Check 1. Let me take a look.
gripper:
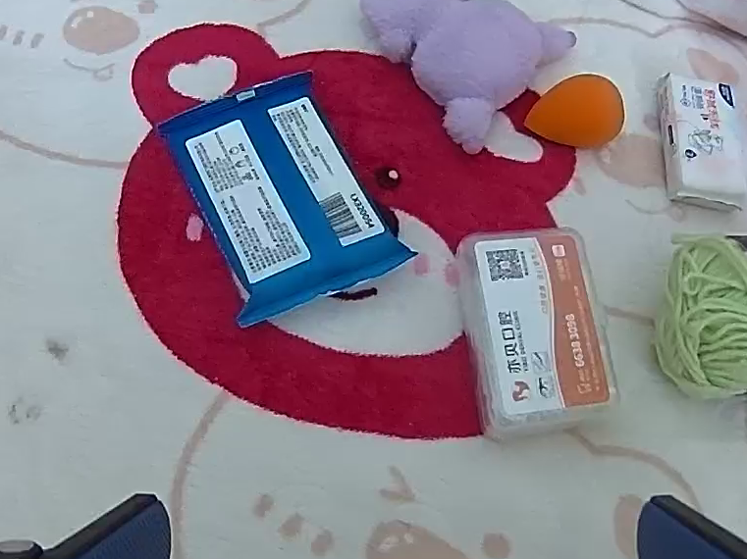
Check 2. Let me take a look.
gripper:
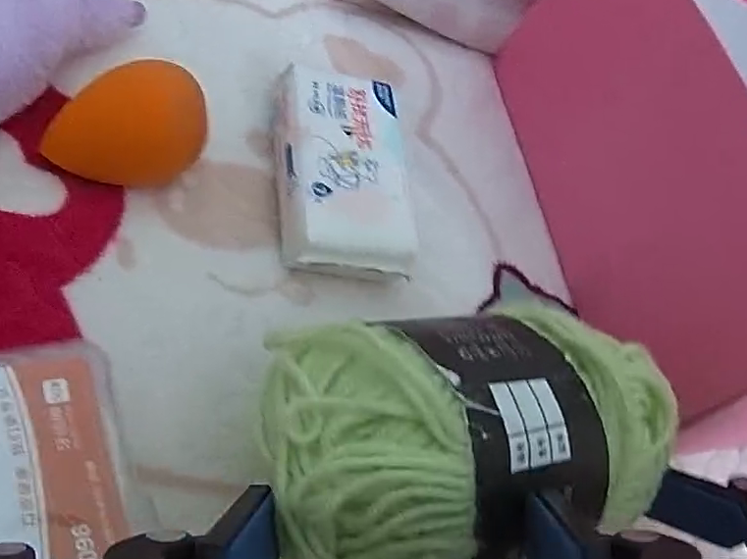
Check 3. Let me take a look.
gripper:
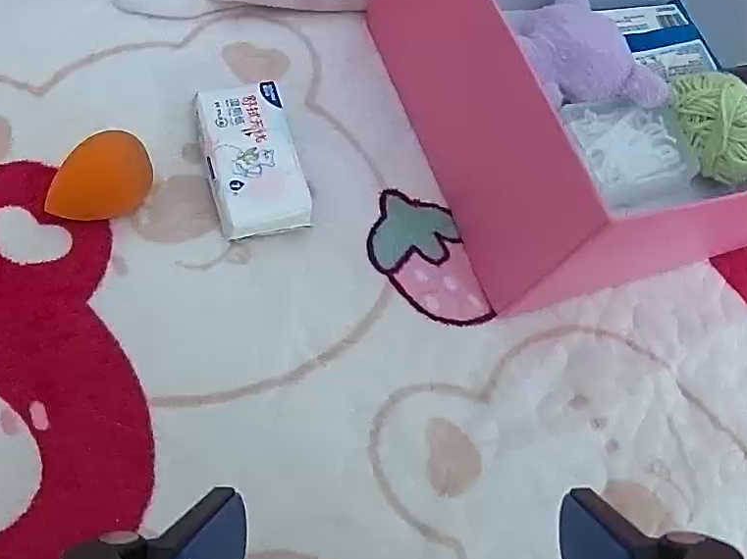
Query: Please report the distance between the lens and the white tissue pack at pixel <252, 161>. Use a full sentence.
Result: Along the camera's viewing axis, the white tissue pack at pixel <252, 161> is 345 mm out.
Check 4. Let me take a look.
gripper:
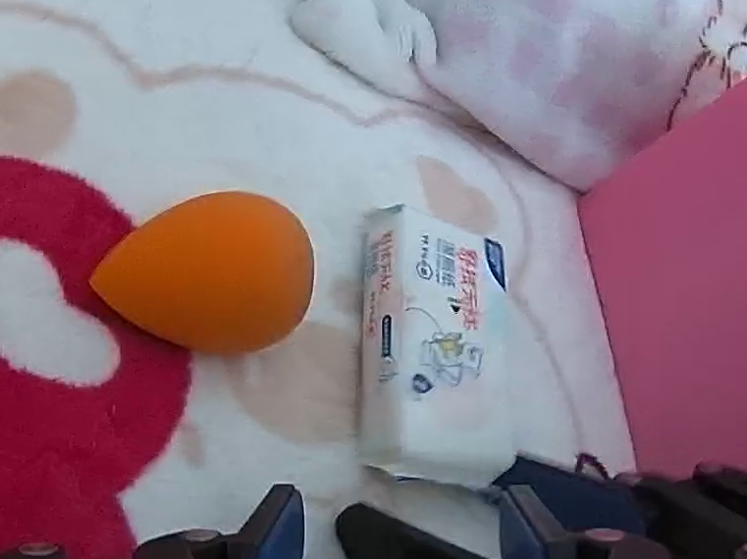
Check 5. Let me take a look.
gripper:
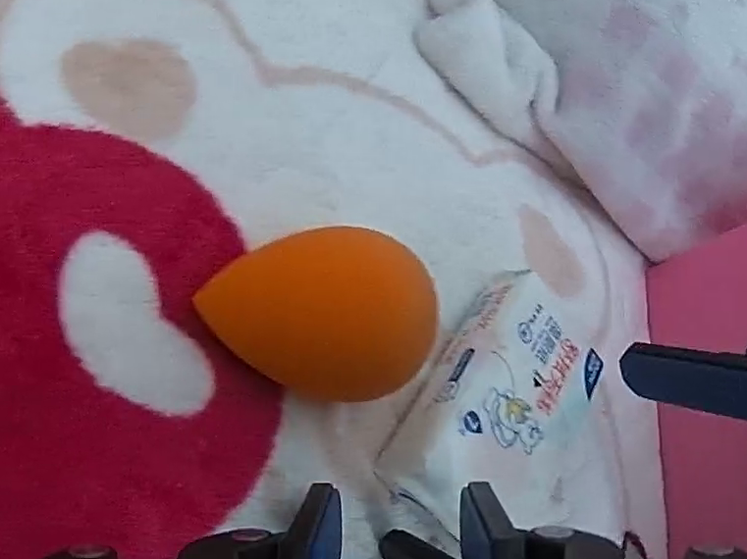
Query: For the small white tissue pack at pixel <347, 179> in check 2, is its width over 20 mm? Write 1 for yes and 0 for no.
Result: 1
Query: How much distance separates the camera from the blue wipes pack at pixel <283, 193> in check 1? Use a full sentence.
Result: The depth at the blue wipes pack at pixel <283, 193> in check 1 is 337 mm.
